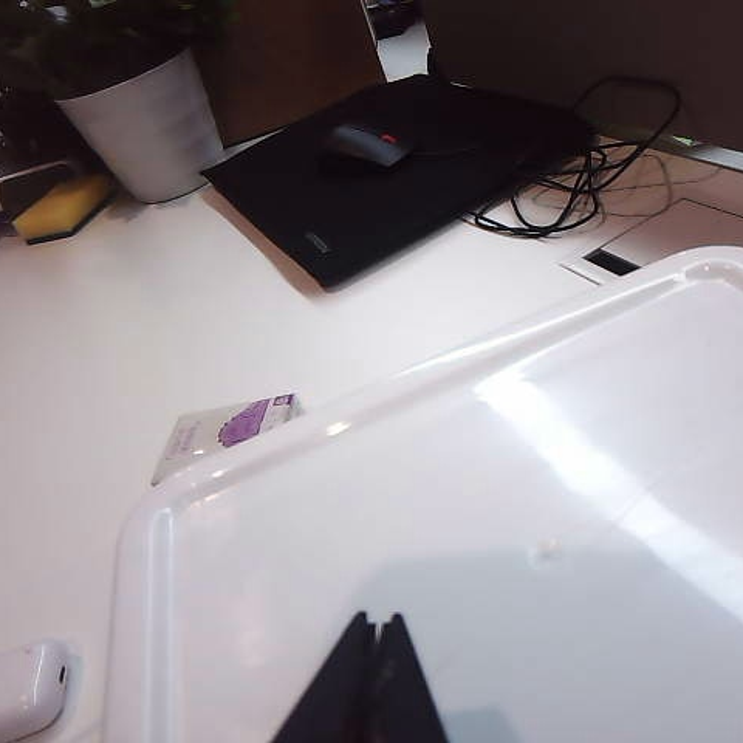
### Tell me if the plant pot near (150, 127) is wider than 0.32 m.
no

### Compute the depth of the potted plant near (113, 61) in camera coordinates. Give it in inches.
28.3 in, roughly.

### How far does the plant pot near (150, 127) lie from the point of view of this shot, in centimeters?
Close to 75.7 cm.

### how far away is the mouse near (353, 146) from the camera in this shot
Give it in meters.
0.649 m from the camera.

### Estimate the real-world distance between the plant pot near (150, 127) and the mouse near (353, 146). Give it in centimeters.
Best guess: 26.0 cm.

